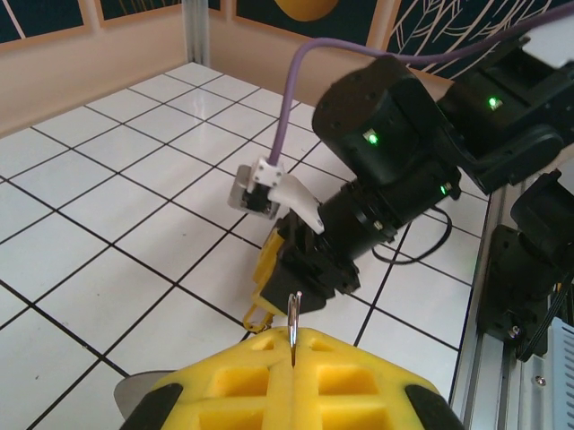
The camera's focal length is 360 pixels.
- Need the farther of the spot at [73, 81] and the spot at [295, 204] from the camera.
(A) the spot at [295, 204]
(B) the spot at [73, 81]
- B
- Need the farther of the spot at [79, 315] and the spot at [101, 185] from the camera.
(A) the spot at [101, 185]
(B) the spot at [79, 315]
- A
- Need the farther of the spot at [66, 350] and the spot at [197, 73] from the camera.
(A) the spot at [66, 350]
(B) the spot at [197, 73]
- B
